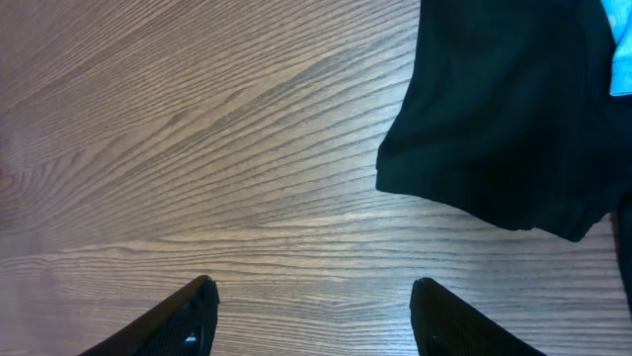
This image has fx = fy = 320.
depth reading for the black garment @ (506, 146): 19.3 centimetres
sideways alignment to the black garment: Right: 11.6 centimetres
